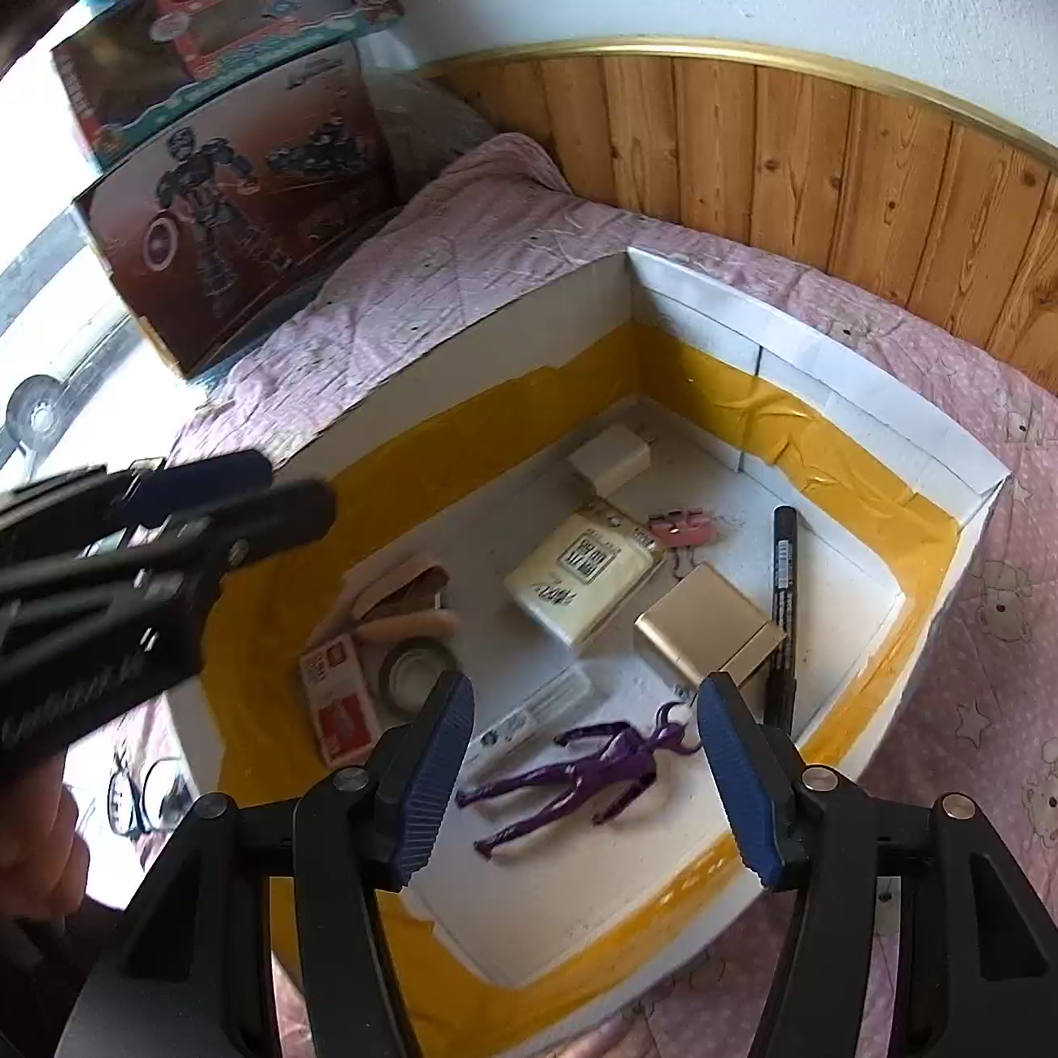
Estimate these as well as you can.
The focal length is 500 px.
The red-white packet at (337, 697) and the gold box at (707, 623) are 20 centimetres apart.
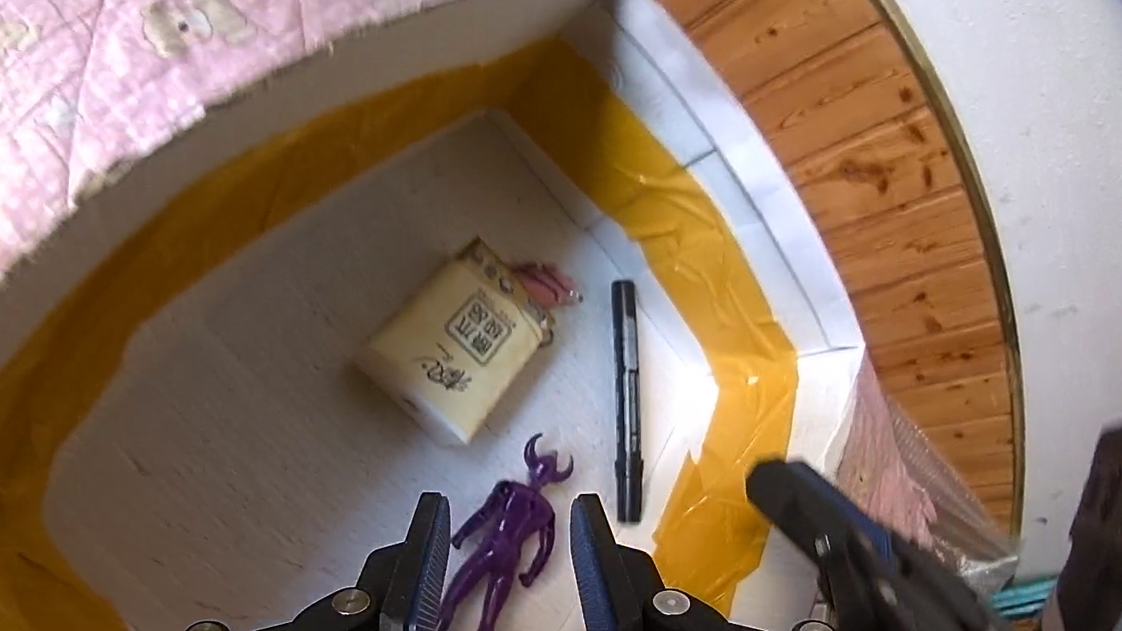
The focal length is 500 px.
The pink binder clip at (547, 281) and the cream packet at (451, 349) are 8 centimetres apart.
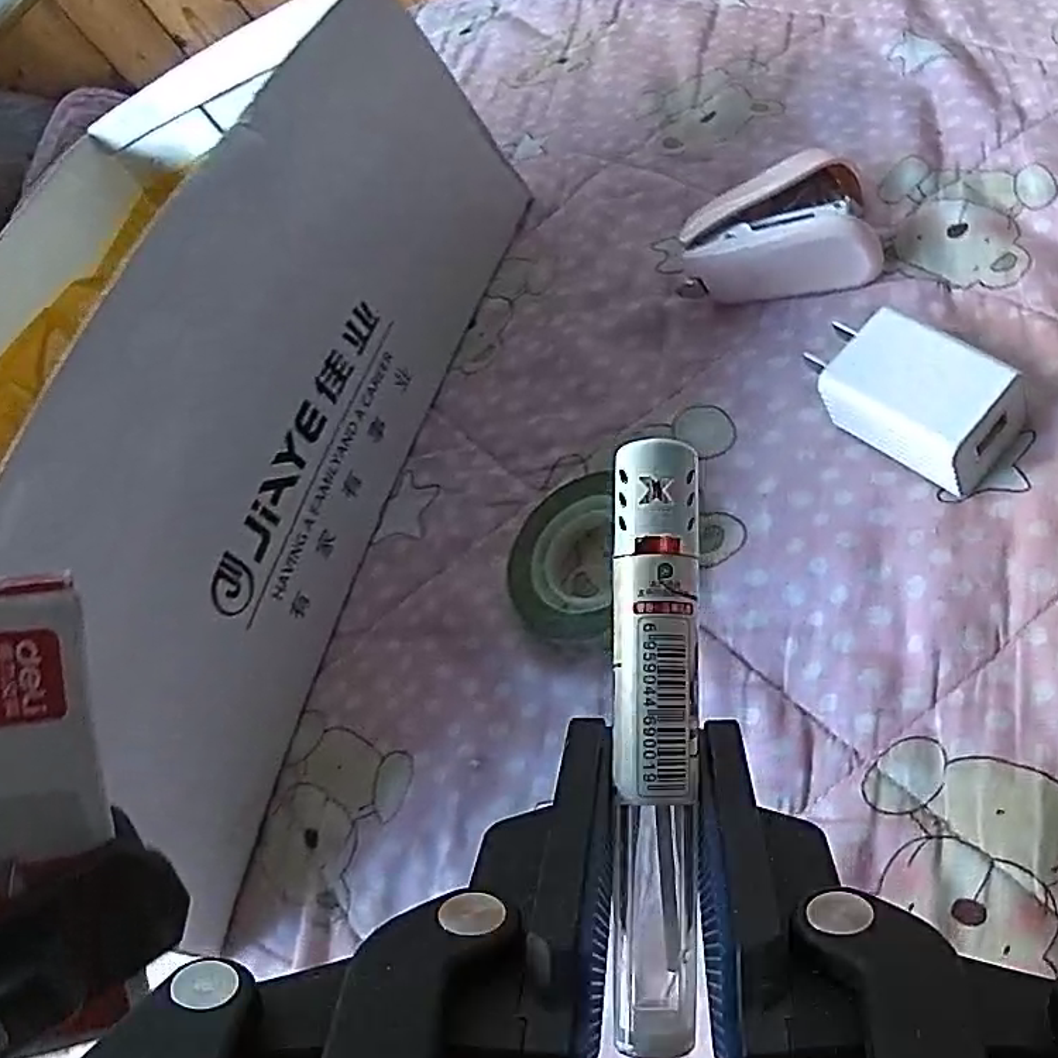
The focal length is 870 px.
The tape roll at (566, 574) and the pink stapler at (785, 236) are 11 centimetres apart.
